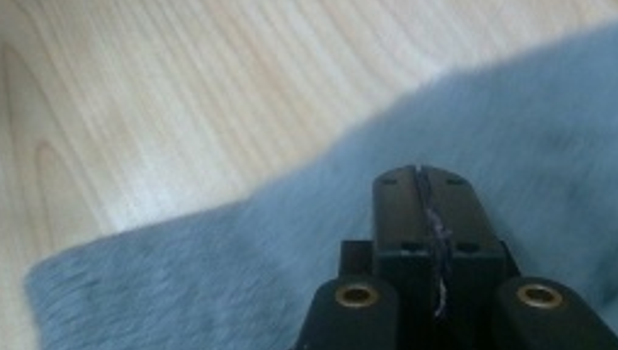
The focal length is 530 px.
Between the surface at [8, 91] and the surface at [507, 164], the object deeper in the scene is the surface at [8, 91].
The distance between the lens and the surface at [356, 6] is 19.2 centimetres.
A straight line from the surface at [57, 224] to the surface at [283, 105] would be 8.2 centimetres long.
Measured in 3D, the distance from the surface at [6, 246] to the surface at [446, 110] is 14.6 centimetres.
The z-distance from the camera to the surface at [57, 224] is 17.7 centimetres.
The distance between the lens and the surface at [283, 105] is 18.0 centimetres.
